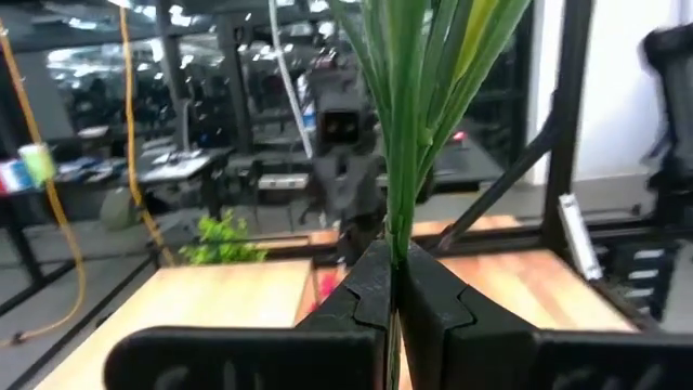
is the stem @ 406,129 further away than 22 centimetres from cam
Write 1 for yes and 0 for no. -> 0
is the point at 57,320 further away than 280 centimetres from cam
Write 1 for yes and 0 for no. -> 0
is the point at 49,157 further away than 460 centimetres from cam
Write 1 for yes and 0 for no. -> 0
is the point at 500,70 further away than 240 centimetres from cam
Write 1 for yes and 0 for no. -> 1
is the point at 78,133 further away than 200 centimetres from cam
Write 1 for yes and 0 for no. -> 1
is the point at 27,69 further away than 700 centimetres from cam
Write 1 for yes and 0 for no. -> 0
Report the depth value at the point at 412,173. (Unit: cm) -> 9 centimetres
